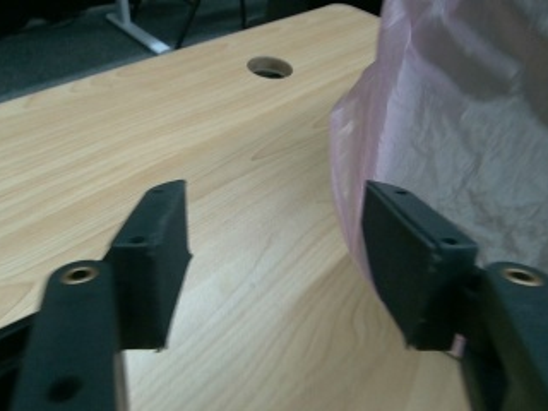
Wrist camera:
Between the surface at column 24, row 283 and the surface at column 52, row 187, the one lying at greater depth is the surface at column 52, row 187.
The photo places the surface at column 338, row 81 at a depth of 403 millimetres.
Out of the surface at column 0, row 23 and the surface at column 309, row 298, the one further from the camera is the surface at column 0, row 23.
Looking through the camera, the surface at column 269, row 178 is about 282 millimetres away.
